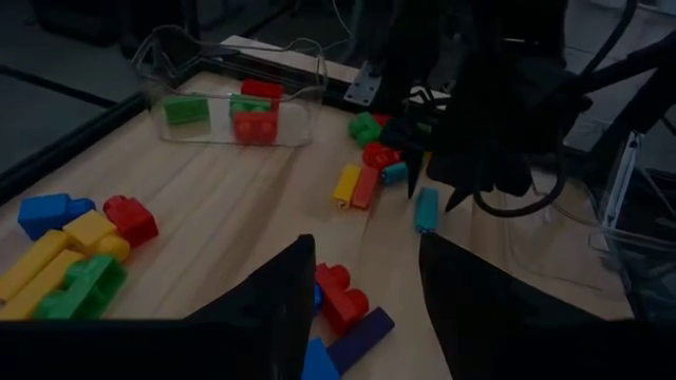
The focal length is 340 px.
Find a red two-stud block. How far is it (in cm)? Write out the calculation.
Position in the image: (255, 122)
Opposite edges: (235, 128), (277, 128)
Size in pixels = 277 - 235 = 42 px
True size: about 6.2 cm
Distance = focal length * true size / size in pixels = 340 * 6.2 / 42 = 50.2 cm
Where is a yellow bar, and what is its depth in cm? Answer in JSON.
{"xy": [19, 309], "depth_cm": 28.8}
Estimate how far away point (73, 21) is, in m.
2.309
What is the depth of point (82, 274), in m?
0.304
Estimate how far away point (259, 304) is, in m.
0.063
